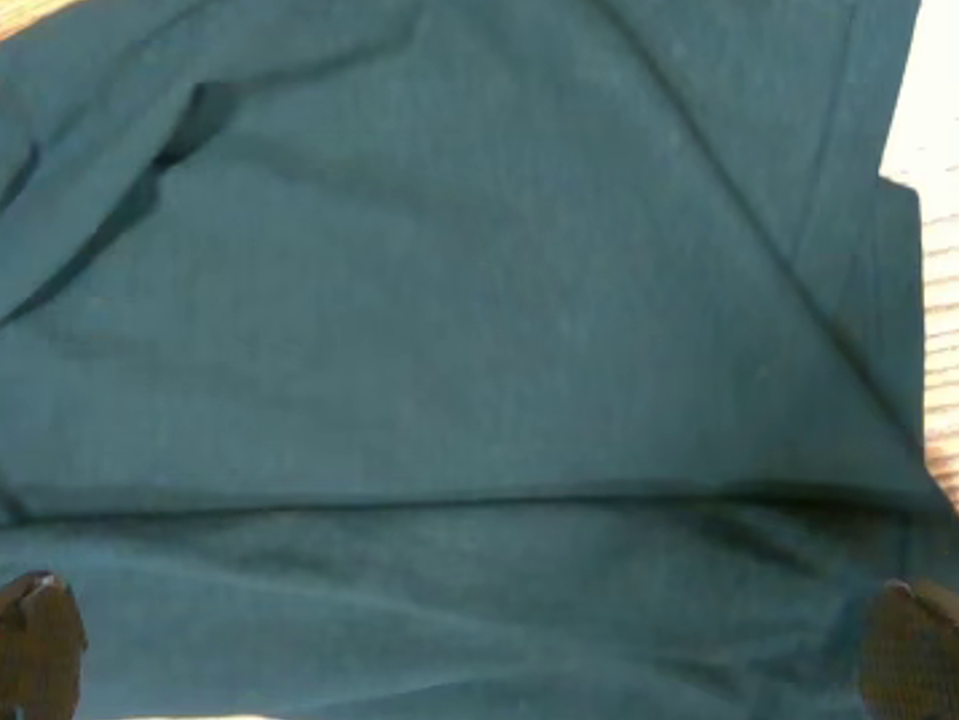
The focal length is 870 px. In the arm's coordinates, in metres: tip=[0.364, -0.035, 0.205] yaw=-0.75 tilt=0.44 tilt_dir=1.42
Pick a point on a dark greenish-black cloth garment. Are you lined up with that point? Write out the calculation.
Dark greenish-black cloth garment: at (330, 306)
Going straight down, the gripper lands at: (629, 362)
Gap right in the image ≈ -0.113 m
Gap up in the image ≈ 0.017 m
Image right, in the arm's axes = (cos(yaw), sin(yaw)) = (cos(-0.75), sin(-0.75)) = (0.732, -0.682)
Image up, in the arm's axes = (-sin(yaw), cos(yaw)) = (0.682, 0.732)
Move = gap right × image right + gap up × image up = -0.113 × (0.732, -0.682) + 0.017 × (0.682, 0.732) = (-0.071, 0.090) m
New position = tip + move = (0.364, -0.035) + (-0.071, 0.090) = (0.293, 0.055) m
Length of the move = √((-0.071)² + 0.090²) = 0.115 m
Lined up (within 0.02 m)? 0.115 ≥ 0.02, so no
